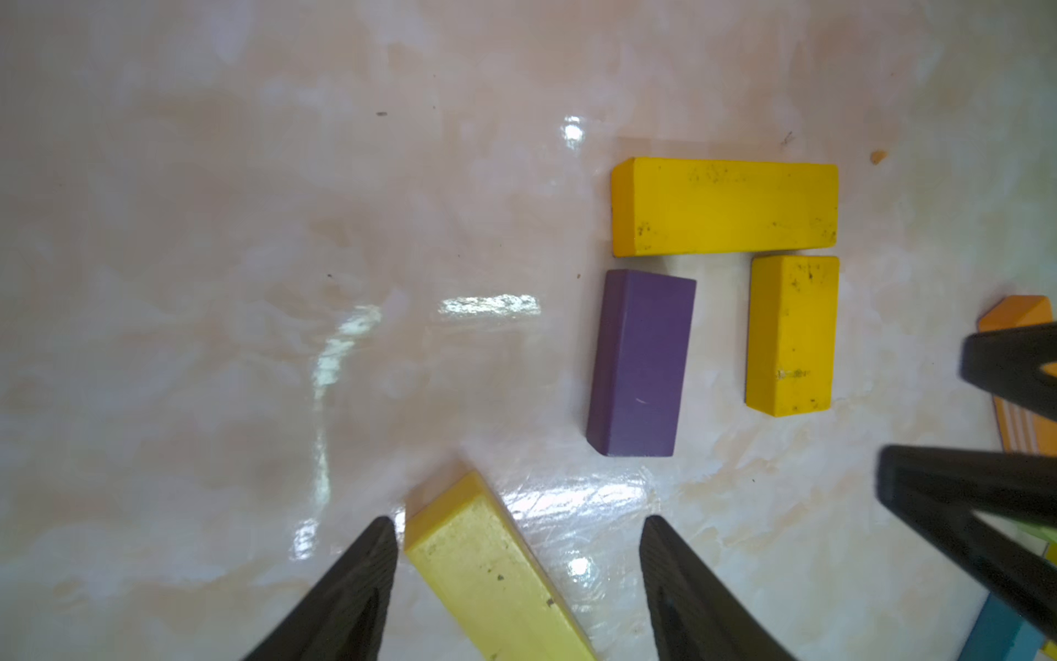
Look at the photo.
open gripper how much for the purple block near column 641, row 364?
Approximately 31 mm.
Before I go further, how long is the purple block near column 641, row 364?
Approximately 59 mm.
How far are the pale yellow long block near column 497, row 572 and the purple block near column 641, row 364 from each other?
Approximately 79 mm.
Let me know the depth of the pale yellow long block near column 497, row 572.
Approximately 119 mm.
